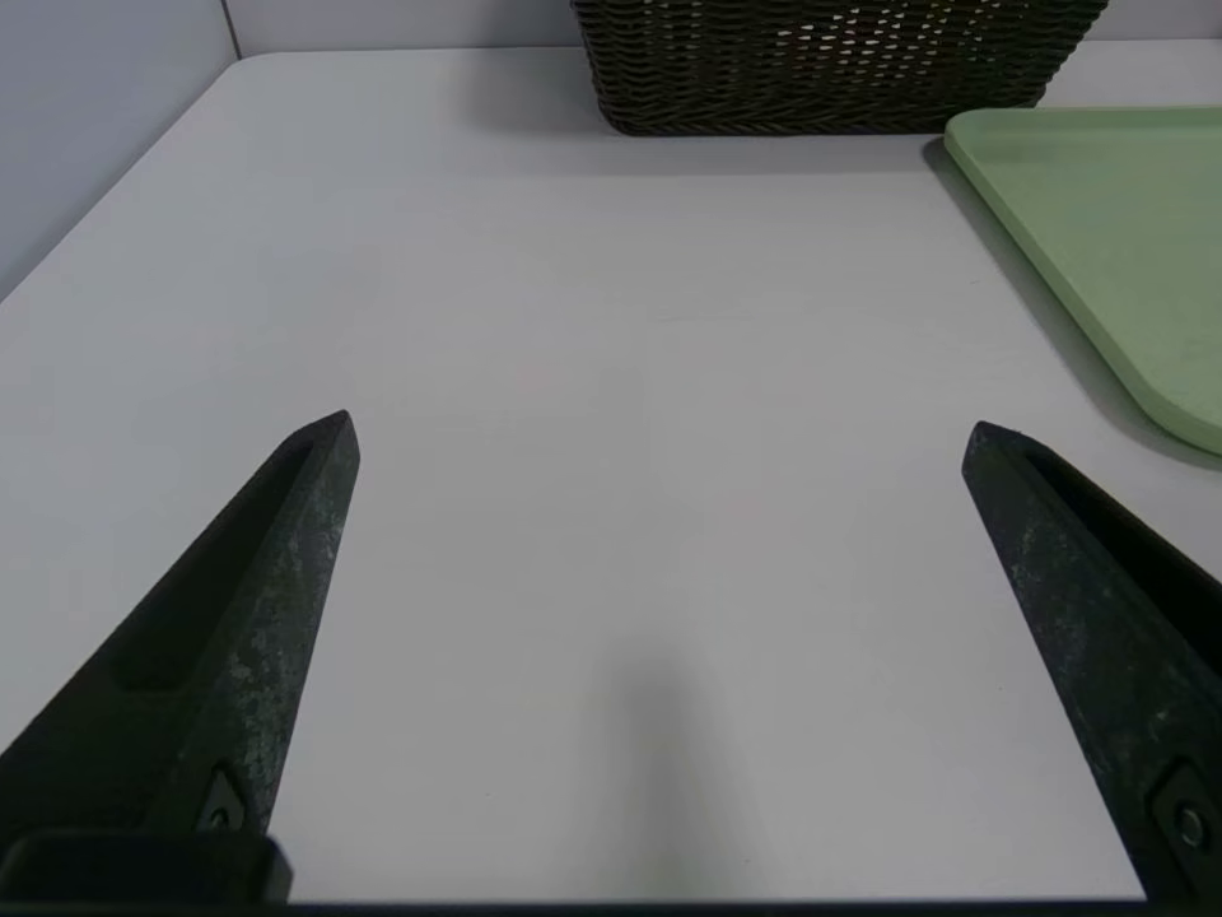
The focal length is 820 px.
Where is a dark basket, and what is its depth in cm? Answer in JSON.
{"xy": [708, 65], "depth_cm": 41.3}
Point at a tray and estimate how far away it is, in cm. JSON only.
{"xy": [1206, 220], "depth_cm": 36.0}
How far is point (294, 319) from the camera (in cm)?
32.4
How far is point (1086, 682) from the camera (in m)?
0.092
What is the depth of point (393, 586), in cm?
22.4
